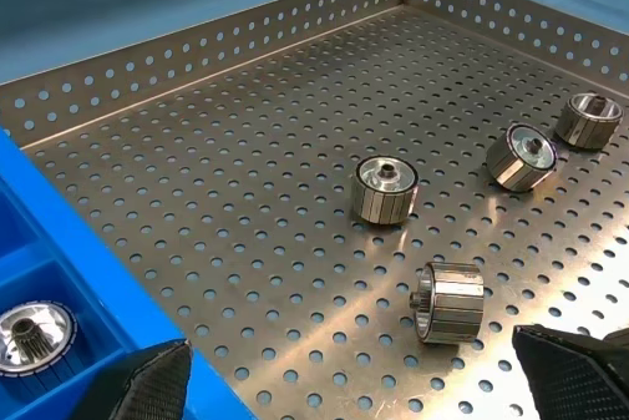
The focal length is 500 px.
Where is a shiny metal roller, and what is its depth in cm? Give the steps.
Position in the image: (385, 181)
Endpoints: (380, 224), (388, 157)
Apparent size = sqrt((388 - 380)**2 + (224 - 157)**2) = 67 px
Physical size ~ 3.9 cm
Distance from the camera = focal length * physical size / apparent size = 500 * 3.9 / 67 = 29.1 cm
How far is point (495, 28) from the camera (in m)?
0.425
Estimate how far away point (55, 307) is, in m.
0.188
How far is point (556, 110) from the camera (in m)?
0.370
